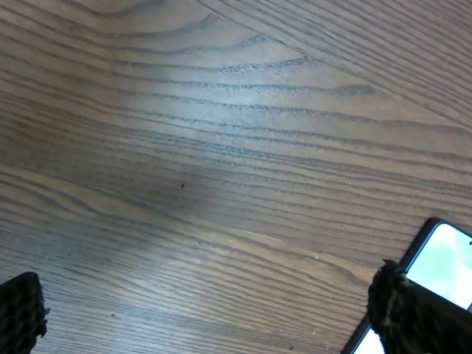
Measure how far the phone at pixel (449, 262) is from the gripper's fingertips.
9.7 inches
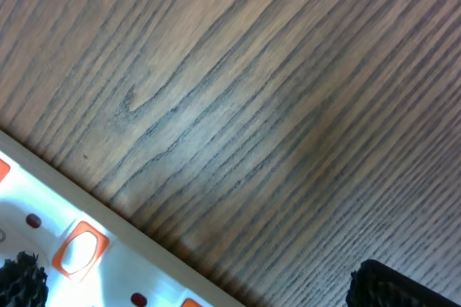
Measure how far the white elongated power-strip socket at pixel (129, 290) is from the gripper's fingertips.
1.8 inches
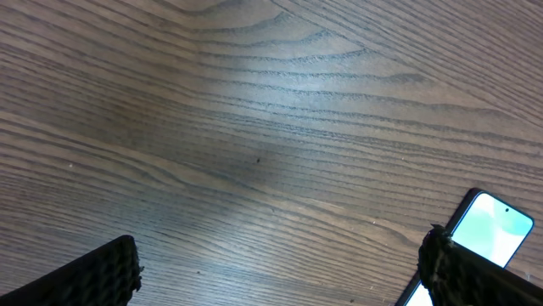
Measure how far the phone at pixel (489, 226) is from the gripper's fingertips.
9.5 inches
